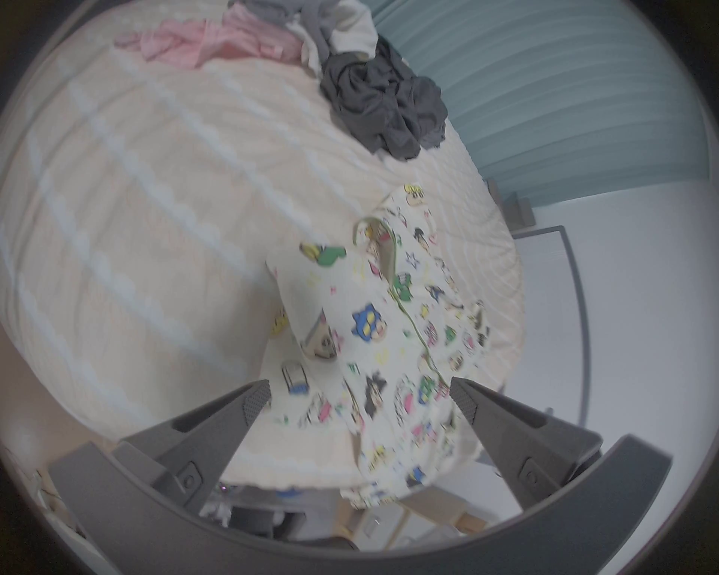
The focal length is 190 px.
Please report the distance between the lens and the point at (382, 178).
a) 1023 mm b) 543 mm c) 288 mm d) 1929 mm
c

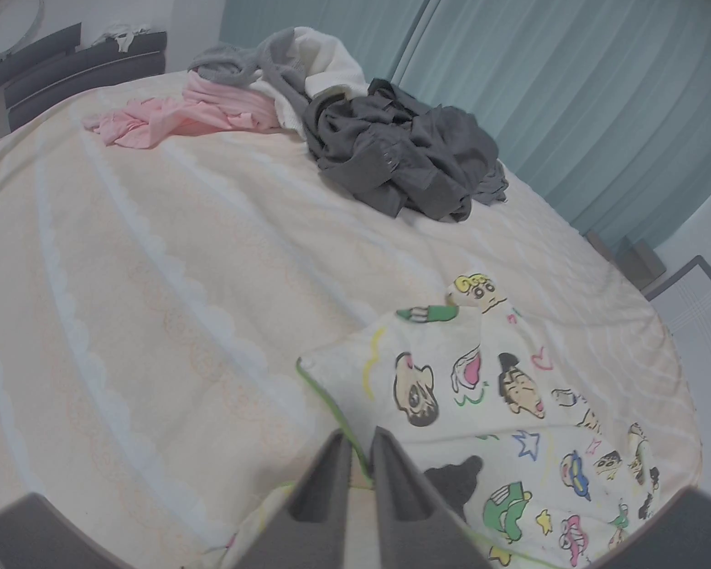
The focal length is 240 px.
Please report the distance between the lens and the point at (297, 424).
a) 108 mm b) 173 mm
a

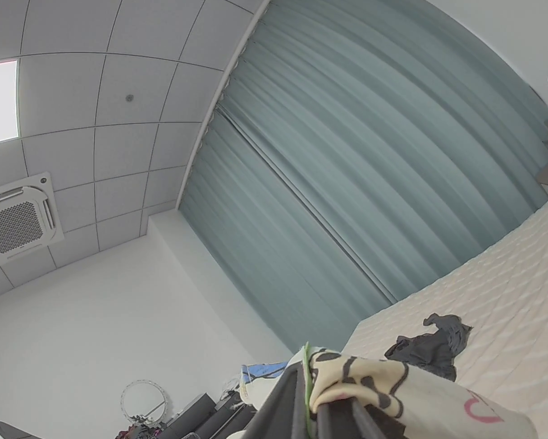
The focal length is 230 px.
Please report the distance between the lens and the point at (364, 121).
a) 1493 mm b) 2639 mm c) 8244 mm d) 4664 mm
a

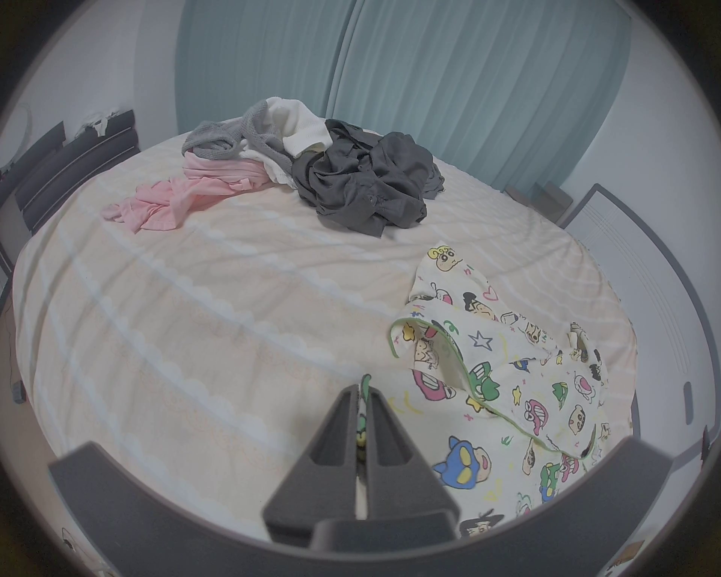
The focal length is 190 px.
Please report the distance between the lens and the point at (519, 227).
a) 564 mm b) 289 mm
a

